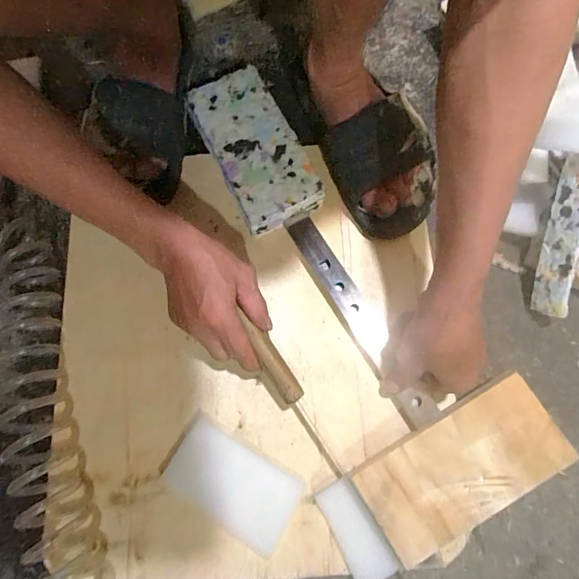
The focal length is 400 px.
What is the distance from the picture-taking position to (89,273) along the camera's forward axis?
465 millimetres

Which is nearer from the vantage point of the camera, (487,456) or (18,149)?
(18,149)

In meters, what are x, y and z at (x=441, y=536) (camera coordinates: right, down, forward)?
(0.137, 0.223, 0.364)

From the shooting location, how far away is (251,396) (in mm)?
425

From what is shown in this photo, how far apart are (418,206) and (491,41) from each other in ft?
0.737

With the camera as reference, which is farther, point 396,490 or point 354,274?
point 354,274

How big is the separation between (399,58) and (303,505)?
56.6 cm

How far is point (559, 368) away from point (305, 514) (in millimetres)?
314

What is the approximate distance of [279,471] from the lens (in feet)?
1.326

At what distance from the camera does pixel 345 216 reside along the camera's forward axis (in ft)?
1.550

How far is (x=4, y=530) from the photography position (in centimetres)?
41.8

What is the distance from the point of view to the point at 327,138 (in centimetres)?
45.3

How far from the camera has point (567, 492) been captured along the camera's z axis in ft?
1.333

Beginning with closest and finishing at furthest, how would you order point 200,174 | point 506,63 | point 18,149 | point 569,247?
point 506,63 → point 18,149 → point 569,247 → point 200,174

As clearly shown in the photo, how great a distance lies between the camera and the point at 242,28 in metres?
0.558

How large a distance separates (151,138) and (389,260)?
12.11 inches

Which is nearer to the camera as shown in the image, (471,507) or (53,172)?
(53,172)

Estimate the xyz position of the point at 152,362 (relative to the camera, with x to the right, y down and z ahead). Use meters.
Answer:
(-0.150, 0.080, 0.440)

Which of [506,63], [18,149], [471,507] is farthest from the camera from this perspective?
[471,507]

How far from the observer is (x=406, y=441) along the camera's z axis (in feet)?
1.259

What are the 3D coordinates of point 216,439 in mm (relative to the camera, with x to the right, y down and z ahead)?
(-75, 153, 413)

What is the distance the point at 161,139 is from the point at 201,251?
0.196 meters

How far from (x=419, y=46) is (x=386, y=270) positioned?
33.2 cm
